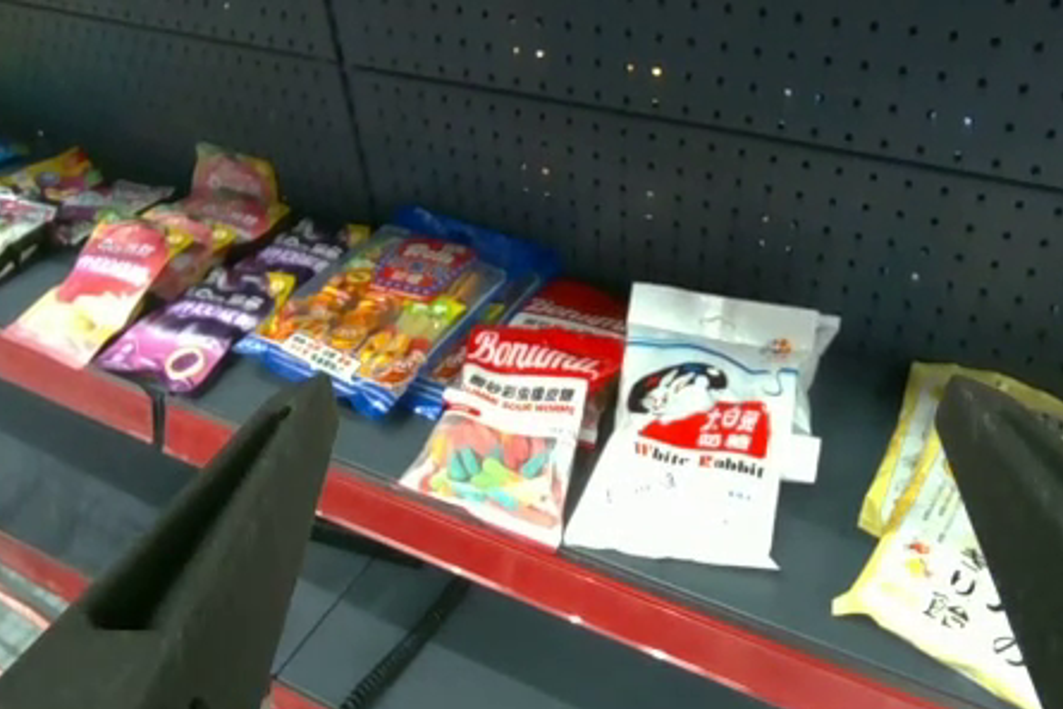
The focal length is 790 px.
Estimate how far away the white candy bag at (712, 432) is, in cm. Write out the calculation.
Real span ≈ 12.1 cm
Endpoints: (617, 410), (789, 450)
Span in the image = sqrt((789 - 617)^2 + (450 - 410)^2) = 177 px
Distance = focal length * real span / span in the image = 790 * 12.1 / 177 = 54.0 cm
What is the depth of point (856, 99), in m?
0.54
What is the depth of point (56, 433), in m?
1.17
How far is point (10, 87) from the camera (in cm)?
95.0
